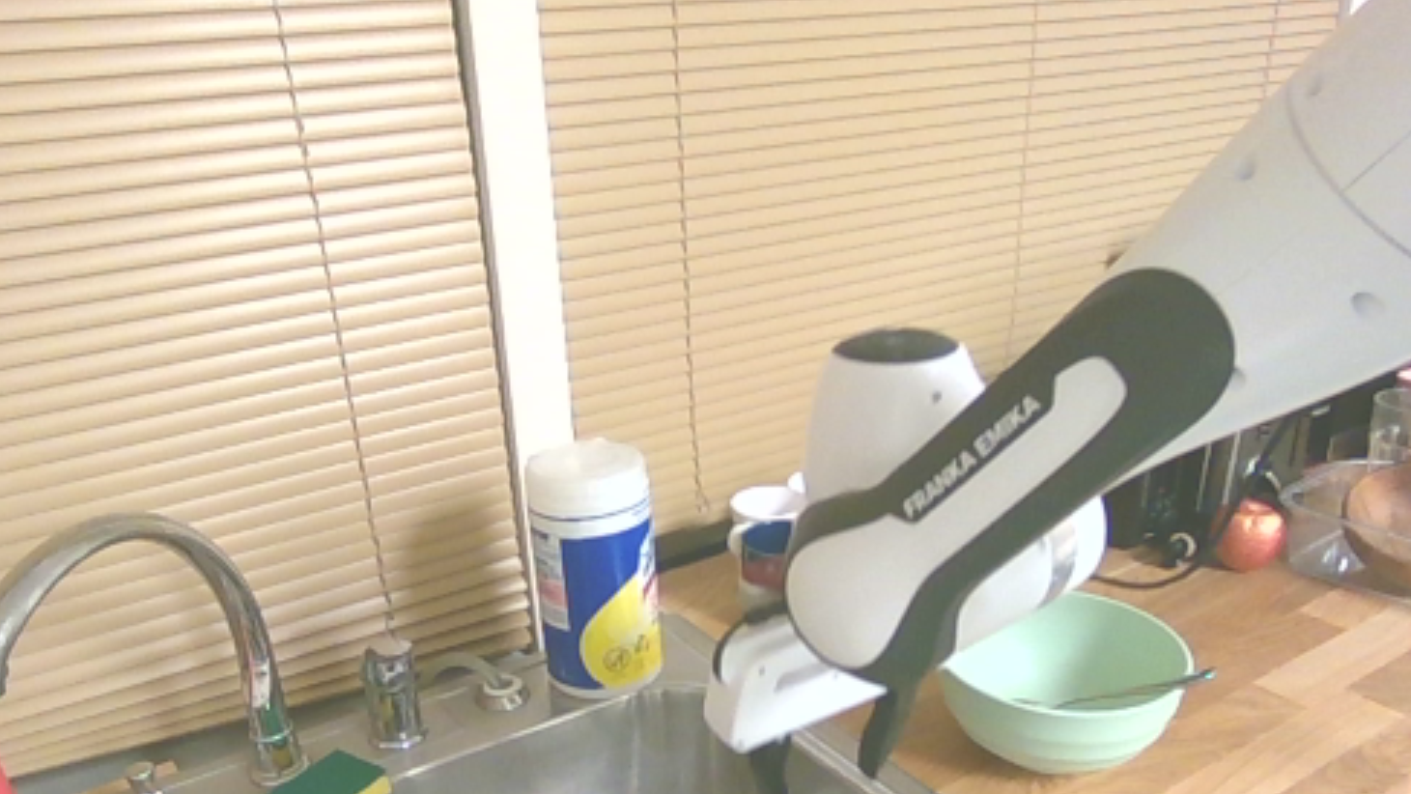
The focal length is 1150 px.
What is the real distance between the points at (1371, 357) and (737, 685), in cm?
37.9
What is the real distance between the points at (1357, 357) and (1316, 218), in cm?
5.4
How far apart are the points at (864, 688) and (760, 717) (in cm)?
8.4
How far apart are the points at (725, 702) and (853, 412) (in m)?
0.198
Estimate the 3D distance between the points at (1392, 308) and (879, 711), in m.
0.467
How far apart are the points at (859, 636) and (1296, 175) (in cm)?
25.7
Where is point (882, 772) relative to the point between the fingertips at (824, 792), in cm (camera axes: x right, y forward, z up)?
4.3, 0.5, 1.3
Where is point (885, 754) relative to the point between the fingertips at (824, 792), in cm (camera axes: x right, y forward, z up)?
4.2, -0.5, 2.8
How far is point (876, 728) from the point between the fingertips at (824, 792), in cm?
5.9
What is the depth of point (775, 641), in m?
0.695
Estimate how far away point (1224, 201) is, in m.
0.419
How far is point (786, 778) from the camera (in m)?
0.773
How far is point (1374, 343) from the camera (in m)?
0.406
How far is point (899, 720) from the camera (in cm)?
80.6
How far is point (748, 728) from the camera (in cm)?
71.4
